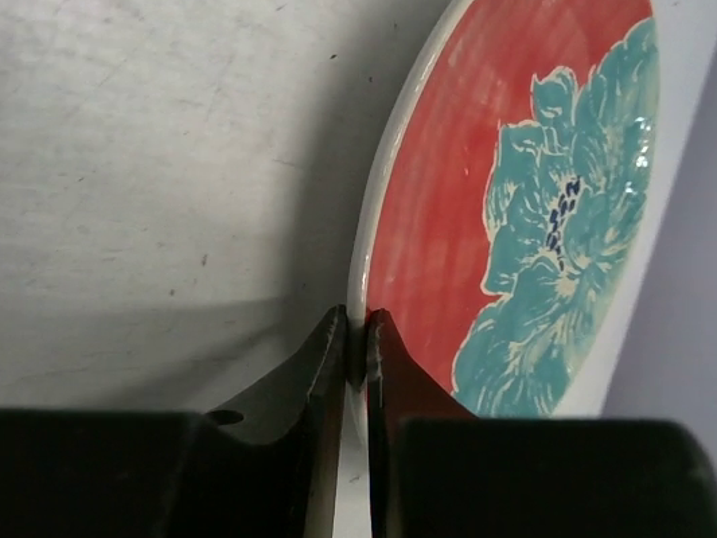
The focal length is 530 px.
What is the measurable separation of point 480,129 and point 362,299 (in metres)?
0.077

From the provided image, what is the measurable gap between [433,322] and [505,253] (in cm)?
4.7

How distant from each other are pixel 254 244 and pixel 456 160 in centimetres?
7.5

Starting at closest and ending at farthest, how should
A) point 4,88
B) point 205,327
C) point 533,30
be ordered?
1. point 4,88
2. point 205,327
3. point 533,30

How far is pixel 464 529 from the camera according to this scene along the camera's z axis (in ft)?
0.098

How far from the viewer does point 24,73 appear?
95mm

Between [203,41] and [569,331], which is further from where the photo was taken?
[569,331]

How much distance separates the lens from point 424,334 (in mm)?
186

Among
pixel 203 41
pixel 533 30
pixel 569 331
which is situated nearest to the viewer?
pixel 203 41

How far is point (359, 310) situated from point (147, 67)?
0.076 meters

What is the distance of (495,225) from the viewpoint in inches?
7.93

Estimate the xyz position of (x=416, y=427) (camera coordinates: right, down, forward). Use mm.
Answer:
(4, 12, 39)

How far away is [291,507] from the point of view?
0.072 meters

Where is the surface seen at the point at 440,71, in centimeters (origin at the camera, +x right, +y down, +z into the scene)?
(2.4, -5.8, 15.4)

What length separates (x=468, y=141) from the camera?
0.572 feet

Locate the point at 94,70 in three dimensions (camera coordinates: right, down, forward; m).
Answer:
(-0.050, -0.038, 0.102)

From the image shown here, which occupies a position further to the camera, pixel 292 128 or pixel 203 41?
pixel 292 128

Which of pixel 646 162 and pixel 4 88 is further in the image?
pixel 646 162

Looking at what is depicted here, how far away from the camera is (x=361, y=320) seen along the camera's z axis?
0.142 m

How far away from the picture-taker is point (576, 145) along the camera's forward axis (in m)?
0.223

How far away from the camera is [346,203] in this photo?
158 mm

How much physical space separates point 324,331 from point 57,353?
57mm

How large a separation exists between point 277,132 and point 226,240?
0.030 meters
